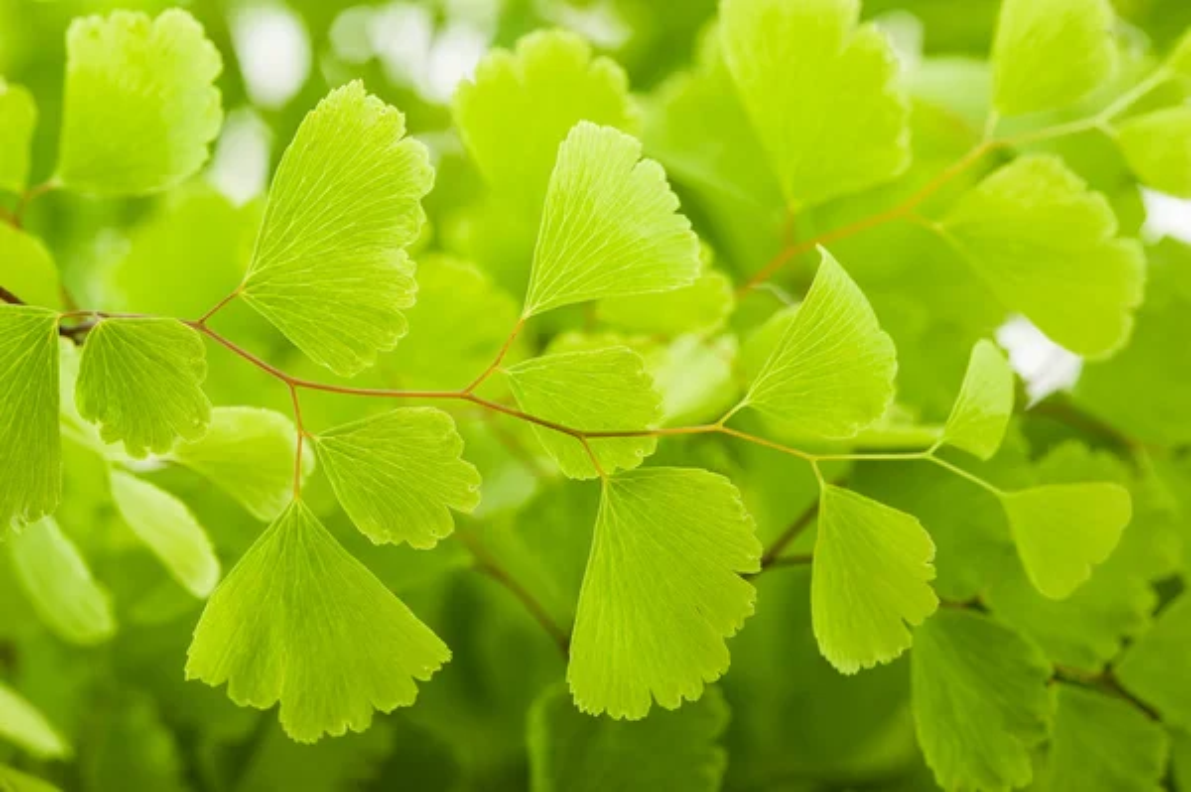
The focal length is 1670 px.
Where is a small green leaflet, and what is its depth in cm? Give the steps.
Location: (342, 233)
Edges: (322, 364), (362, 84)
Apparent size = √((362 - 322)² + (364 - 84)²) = 283 px
Physical size ≈ 1.5 cm
Distance = focal length × physical size / apparent size = 1670 × 1.5 / 283 = 8.9 cm
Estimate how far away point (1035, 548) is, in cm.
10.0
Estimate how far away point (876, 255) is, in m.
0.12
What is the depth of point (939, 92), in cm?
12.8
